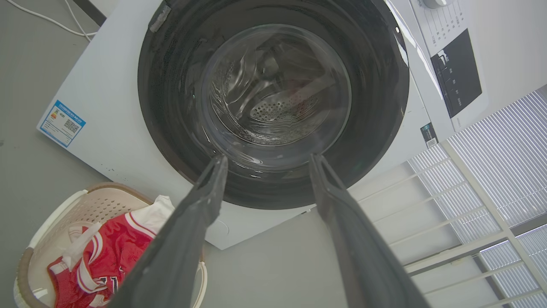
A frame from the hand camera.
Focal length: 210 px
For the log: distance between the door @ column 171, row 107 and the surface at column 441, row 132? roughly 58.5cm
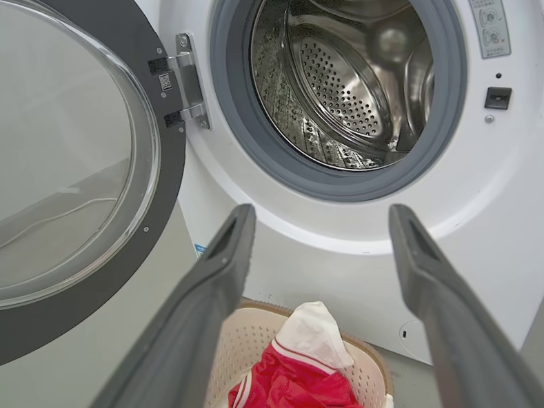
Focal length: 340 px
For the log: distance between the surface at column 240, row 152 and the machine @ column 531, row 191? roughly 40.5cm
